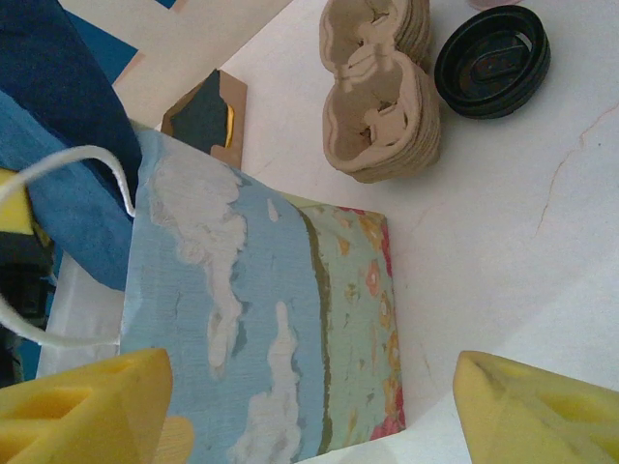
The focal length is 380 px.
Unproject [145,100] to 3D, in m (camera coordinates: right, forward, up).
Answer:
(-0.383, 0.892, 0.312)

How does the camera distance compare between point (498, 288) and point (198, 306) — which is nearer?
point (198, 306)

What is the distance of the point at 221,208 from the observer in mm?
234

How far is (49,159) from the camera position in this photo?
0.625ft

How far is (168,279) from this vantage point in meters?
0.20

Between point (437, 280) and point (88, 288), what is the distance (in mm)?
297

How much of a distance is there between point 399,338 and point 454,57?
0.27m

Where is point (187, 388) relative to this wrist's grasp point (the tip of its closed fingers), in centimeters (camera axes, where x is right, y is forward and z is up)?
(-6.1, 9.5, -4.4)

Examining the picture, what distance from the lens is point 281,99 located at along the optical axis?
0.59 metres

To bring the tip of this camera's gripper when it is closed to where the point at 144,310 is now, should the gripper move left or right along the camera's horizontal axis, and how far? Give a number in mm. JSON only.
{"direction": "left", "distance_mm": 80}

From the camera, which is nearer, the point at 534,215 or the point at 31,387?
the point at 31,387

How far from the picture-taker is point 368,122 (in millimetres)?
398

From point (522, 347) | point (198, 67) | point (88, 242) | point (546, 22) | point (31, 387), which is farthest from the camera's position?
point (198, 67)

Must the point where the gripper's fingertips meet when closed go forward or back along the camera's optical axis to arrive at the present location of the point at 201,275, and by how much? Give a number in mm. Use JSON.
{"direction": "forward", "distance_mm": 114}

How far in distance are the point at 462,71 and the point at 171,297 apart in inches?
12.85

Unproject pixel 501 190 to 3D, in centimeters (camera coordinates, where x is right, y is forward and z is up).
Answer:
(17.1, 33.3, 3.6)

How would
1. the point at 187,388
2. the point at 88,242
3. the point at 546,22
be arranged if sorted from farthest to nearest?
the point at 546,22 → the point at 88,242 → the point at 187,388

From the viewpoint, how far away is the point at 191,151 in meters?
0.24

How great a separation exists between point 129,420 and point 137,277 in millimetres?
122

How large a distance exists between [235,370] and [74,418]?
156 millimetres

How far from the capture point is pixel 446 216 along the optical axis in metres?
0.36

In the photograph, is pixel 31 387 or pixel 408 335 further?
pixel 408 335

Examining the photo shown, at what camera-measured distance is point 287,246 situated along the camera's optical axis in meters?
0.26

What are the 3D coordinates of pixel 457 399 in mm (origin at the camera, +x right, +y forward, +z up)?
(37, 92, -41)

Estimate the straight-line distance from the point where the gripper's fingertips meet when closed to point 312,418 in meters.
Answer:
0.18

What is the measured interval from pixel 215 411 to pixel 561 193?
29.8cm

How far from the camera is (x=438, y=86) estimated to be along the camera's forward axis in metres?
0.35
